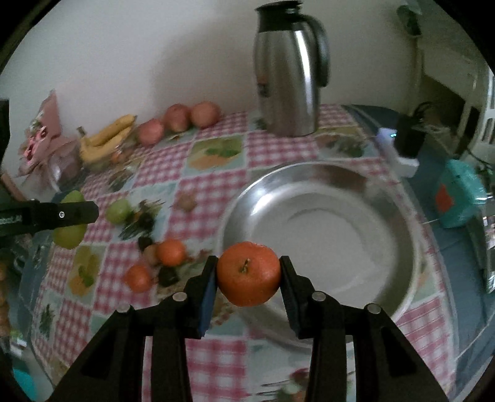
| the orange at (248,268) aperture needed | 3.6 centimetres. |
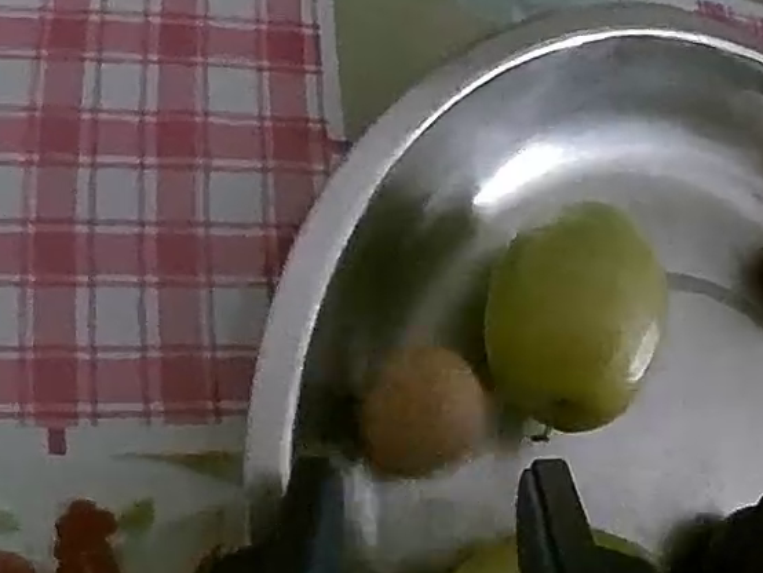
| the small tan fruit at (424,411) aperture needed | 2.5 centimetres. |
